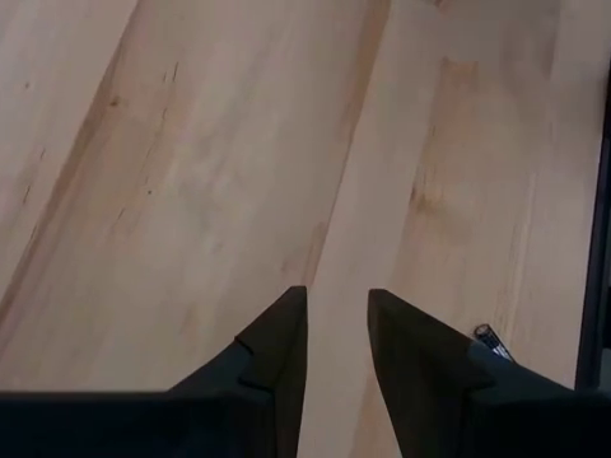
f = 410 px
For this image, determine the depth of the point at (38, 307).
18.5 cm
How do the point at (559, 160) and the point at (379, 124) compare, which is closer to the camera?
the point at (379, 124)
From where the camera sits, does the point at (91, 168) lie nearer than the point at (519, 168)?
yes
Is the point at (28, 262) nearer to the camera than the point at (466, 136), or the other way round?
the point at (28, 262)
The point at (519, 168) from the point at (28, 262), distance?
30.3 cm
